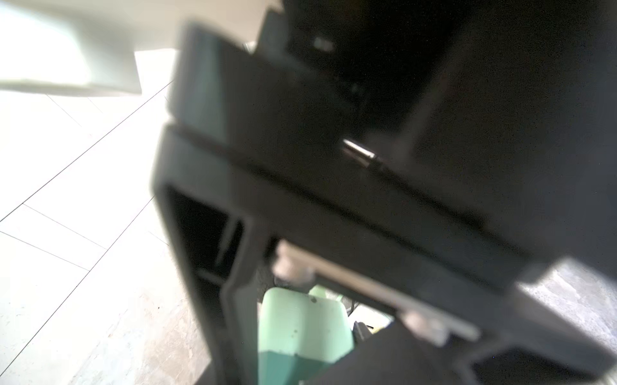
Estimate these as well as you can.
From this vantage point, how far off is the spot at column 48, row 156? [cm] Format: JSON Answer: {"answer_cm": 30.8}
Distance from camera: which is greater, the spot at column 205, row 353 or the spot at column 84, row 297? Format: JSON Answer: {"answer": "spot at column 84, row 297"}
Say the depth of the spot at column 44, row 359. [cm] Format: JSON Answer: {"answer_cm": 32.1}
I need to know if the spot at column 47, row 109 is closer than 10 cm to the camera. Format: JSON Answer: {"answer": false}
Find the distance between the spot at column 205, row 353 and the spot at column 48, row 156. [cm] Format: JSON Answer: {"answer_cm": 34.5}
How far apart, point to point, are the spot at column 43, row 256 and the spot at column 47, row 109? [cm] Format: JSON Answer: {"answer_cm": 19.7}
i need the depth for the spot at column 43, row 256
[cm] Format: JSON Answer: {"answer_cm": 31.3}
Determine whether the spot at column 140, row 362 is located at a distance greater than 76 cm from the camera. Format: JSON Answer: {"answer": false}
